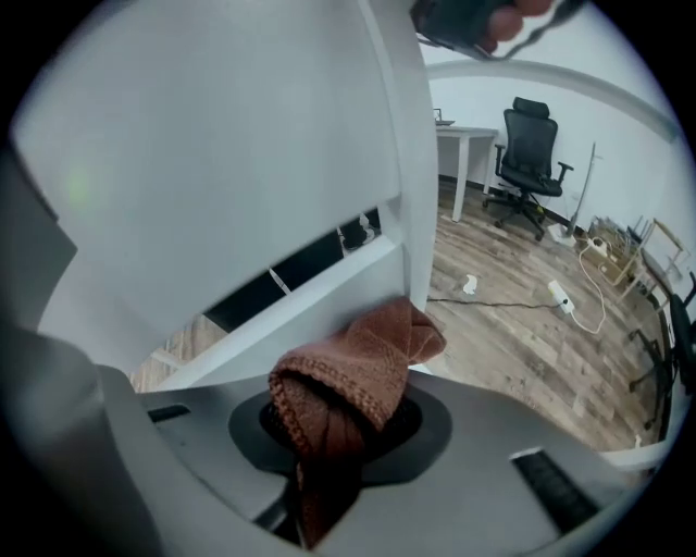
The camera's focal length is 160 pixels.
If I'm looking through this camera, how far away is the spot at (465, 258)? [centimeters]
94.0 cm
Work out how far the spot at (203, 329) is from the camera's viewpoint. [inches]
40.4 in
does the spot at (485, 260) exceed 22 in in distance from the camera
Yes
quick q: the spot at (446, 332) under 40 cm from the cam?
No
